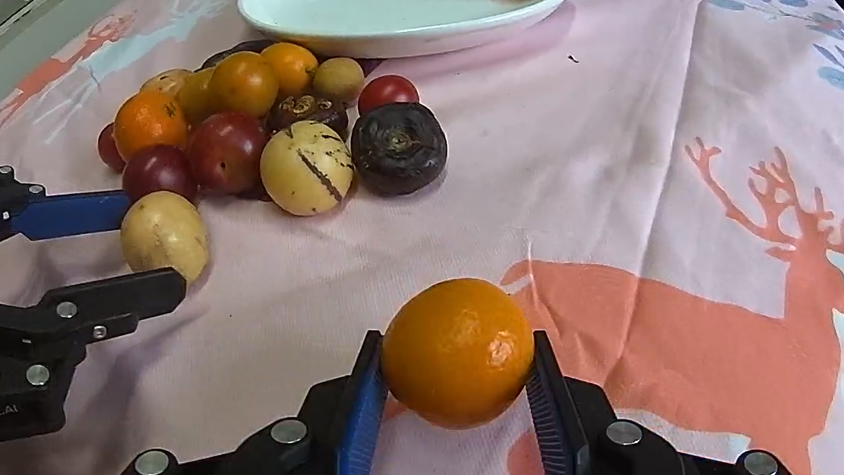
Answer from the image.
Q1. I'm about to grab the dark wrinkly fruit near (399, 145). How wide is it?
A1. 1.6 inches

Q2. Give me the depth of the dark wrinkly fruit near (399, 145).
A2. 7.7 inches

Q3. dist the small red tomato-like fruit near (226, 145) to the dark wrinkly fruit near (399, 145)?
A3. 3.0 inches

